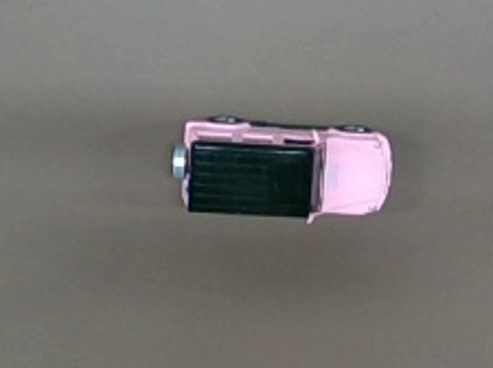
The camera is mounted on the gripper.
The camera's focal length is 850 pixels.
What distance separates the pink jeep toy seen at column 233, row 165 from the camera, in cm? 49.0 centimetres, roughly.
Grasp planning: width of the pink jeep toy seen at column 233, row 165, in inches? Roughly 2.1 inches.
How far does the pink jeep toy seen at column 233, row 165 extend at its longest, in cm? Probably 13.2 centimetres.
